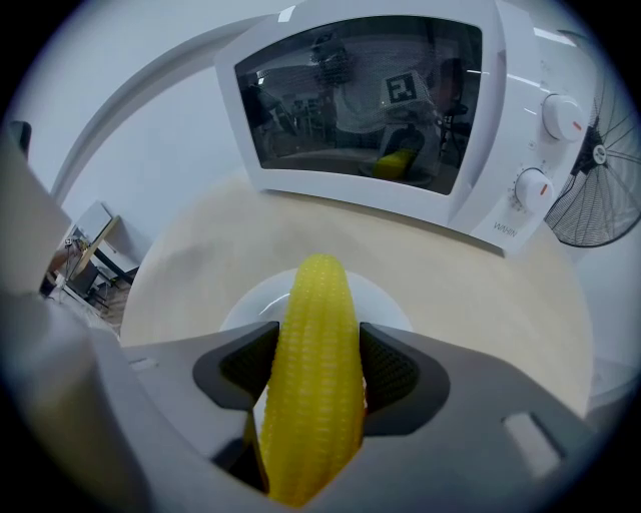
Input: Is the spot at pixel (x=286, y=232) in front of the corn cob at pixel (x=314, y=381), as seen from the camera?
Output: no
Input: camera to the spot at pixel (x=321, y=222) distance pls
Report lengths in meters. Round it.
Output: 0.20
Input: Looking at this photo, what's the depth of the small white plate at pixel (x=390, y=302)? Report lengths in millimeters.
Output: 112
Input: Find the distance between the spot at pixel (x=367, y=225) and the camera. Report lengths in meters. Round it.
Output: 0.19
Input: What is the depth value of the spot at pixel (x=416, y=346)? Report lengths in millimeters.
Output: 53
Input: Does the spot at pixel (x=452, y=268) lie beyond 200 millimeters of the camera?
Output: no
